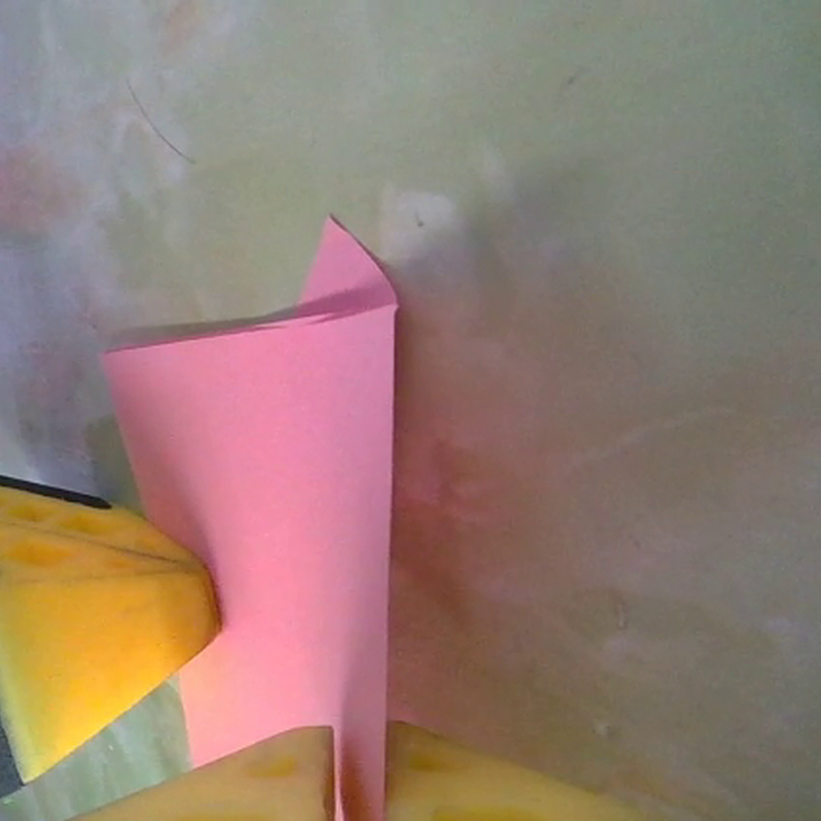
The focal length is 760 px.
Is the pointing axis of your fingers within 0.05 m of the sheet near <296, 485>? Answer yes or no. yes
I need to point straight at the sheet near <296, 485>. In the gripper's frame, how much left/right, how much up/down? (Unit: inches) left 0.3 in / up 0.9 in
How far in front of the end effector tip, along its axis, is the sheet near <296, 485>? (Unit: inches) 1.2 in
